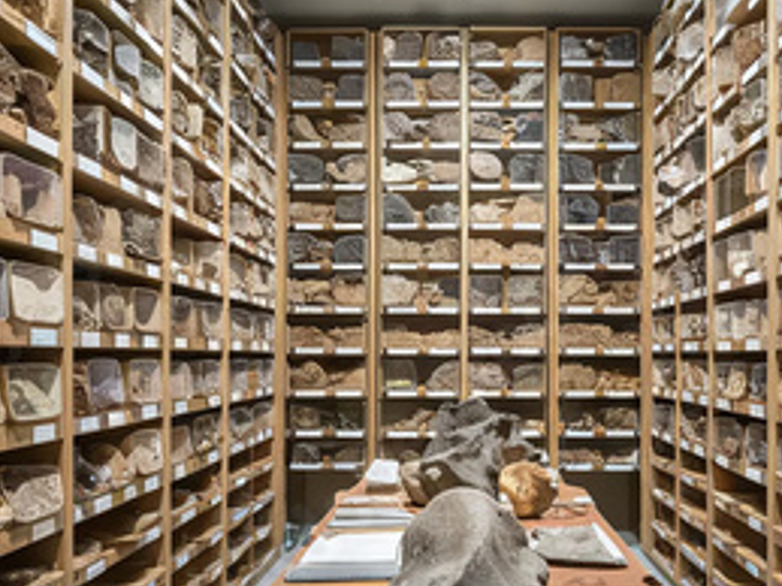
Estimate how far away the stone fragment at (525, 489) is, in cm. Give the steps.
Opposite edges: (498, 484), (559, 484)
Real size ≈ 23.1 cm
Size in pixels = 559 - 498 = 61 px
Focal length ≈ 750 px
Depth = focal length * real size / size in pixels = 750 * 23.1 / 61 = 284.0 cm
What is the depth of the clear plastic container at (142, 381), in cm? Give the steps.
Opposite edges: (144, 358), (144, 403)
Real size ≈ 20.3 cm
Size in pixels = 403 - 358 = 45 px
Depth = focal length * real size / size in pixels = 750 * 20.3 / 45 = 338.3 cm
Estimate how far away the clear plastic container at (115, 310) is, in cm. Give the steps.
Opposite edges: (114, 283), (114, 331)
Real size ≈ 19.4 cm
Size in pixels = 331 - 283 = 48 px
Depth = focal length * real size / size in pixels = 750 * 19.4 / 48 = 303.1 cm
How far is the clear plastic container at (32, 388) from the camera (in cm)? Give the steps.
Opposite edges: (3, 392), (62, 392)
Real size ≈ 19.5 cm
Size in pixels = 62 - 3 = 59 px
Depth = focal length * real size / size in pixels = 750 * 19.5 / 59 = 247.9 cm
